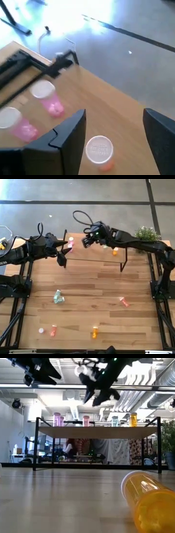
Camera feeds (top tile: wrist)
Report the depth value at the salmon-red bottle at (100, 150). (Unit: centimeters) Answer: Around 14.9 cm.
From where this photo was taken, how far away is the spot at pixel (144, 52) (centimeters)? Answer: Around 163.6 cm.
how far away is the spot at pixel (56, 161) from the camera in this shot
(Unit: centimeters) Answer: Around 5.4 cm.
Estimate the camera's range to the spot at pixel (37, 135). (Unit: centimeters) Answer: Around 23.2 cm.
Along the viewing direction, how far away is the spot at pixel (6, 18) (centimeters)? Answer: Around 247.6 cm.
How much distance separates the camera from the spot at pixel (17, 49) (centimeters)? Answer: Around 60.2 cm.
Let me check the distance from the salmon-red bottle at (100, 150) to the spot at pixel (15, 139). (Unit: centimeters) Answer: Around 14.4 cm.
